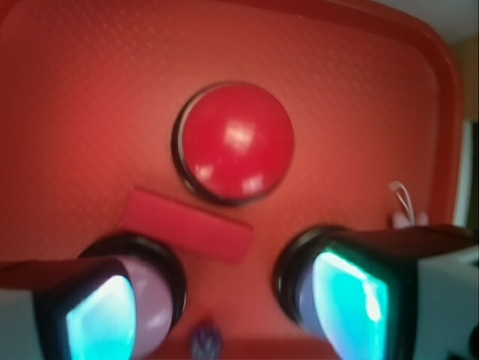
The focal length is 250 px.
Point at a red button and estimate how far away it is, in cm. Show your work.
Position in the image: (234, 140)
Edge pixels: (216, 87), (251, 200)
Size in pixels = √((251 - 216)² + (200 - 87)²) = 118 px
Actual size ≈ 7.3 cm
Depth = focal length · actual size / size in pixels = 250 · 7.3 / 118 = 15.5 cm
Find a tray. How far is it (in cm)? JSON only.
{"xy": [99, 75], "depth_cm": 17.3}
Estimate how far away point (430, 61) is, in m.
0.200
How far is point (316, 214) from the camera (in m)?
0.199
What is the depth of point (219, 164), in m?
0.151
